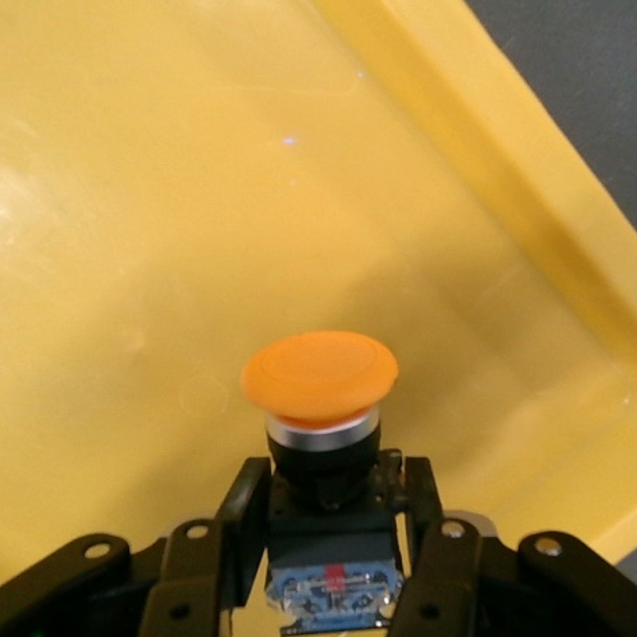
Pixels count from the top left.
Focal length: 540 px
[INFO] the yellow button_width: 1.5 inches
[INFO] more remote of the yellow button and the yellow tray: The yellow tray
